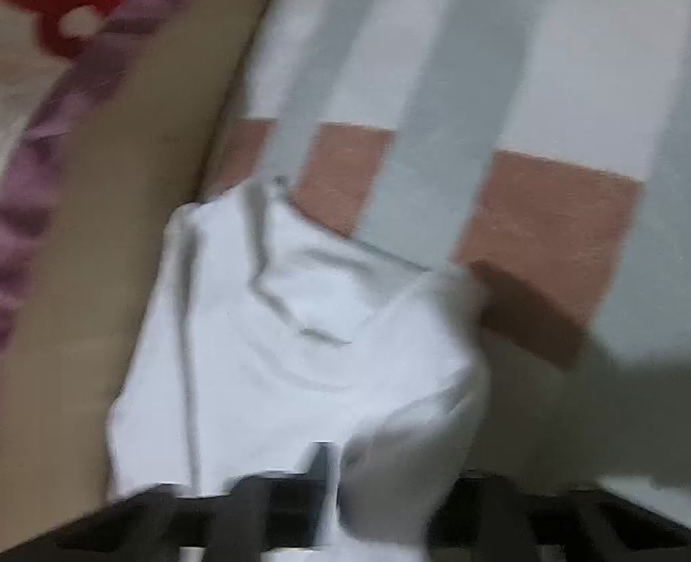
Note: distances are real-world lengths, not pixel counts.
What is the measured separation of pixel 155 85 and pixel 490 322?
0.375 m

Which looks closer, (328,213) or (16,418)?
(328,213)

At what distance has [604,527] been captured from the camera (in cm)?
6.6

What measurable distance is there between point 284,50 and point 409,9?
0.149 meters

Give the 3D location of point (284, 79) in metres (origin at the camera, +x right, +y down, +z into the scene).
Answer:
(-0.049, -0.161, 0.374)

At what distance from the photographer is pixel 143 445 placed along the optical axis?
1.389 ft

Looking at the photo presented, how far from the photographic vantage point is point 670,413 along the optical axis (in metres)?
0.123

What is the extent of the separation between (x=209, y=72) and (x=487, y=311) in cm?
37.8

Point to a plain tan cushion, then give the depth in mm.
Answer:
[118, 250], 436 mm

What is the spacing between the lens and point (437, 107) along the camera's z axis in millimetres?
235

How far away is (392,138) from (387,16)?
0.101 meters

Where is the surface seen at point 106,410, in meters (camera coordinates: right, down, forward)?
(-0.249, 0.127, 0.464)

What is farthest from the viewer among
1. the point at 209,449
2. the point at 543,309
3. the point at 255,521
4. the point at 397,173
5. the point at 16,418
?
the point at 16,418

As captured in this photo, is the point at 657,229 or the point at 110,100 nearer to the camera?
the point at 657,229

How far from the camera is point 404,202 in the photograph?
237mm

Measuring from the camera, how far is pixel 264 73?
40.7 centimetres

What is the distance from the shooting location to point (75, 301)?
0.422 metres

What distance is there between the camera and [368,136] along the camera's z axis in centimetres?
27.1
